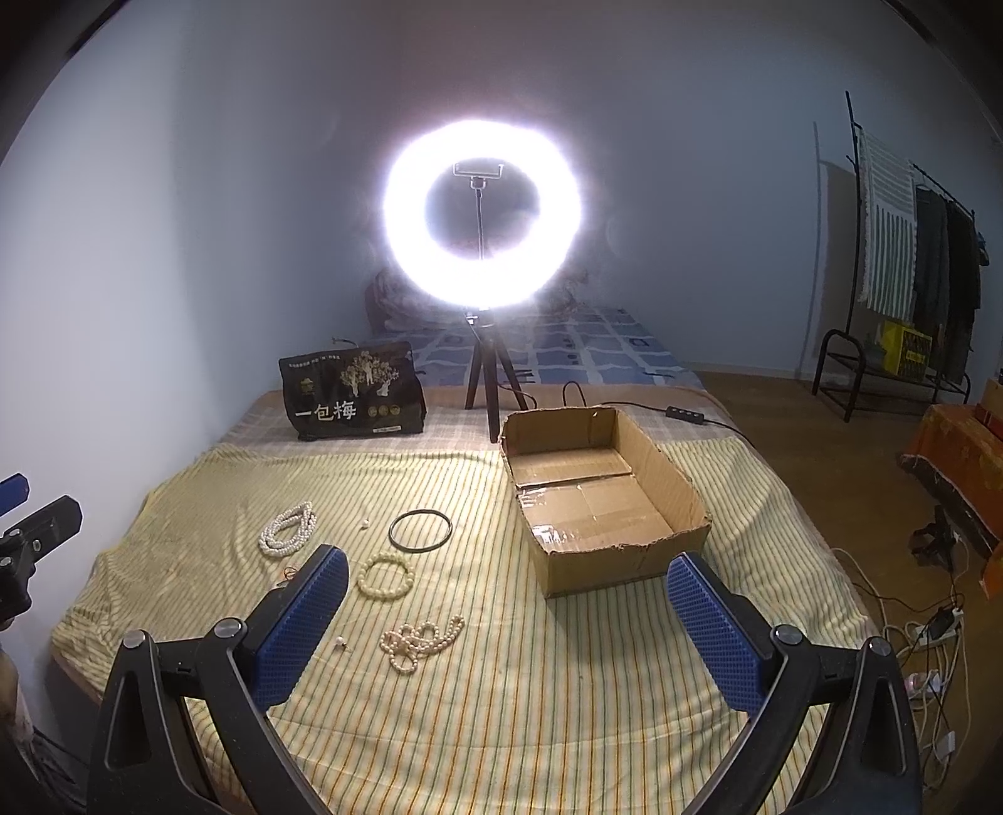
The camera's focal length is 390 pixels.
How far does the cardboard box seen at (611, 510) lie from the point of view of this shot? A rough figure will do. Write numbers in words.
Answer:
forty-two centimetres
How much is the width of the cardboard box seen at (611, 510)? A rough figure will do. Write numbers in words.
Answer:
eighteen centimetres
The cardboard box seen at (611, 510) to the black printed bag seen at (357, 392), how far? A rough figure will do. Write numbers in words.
Answer:
forty-two centimetres
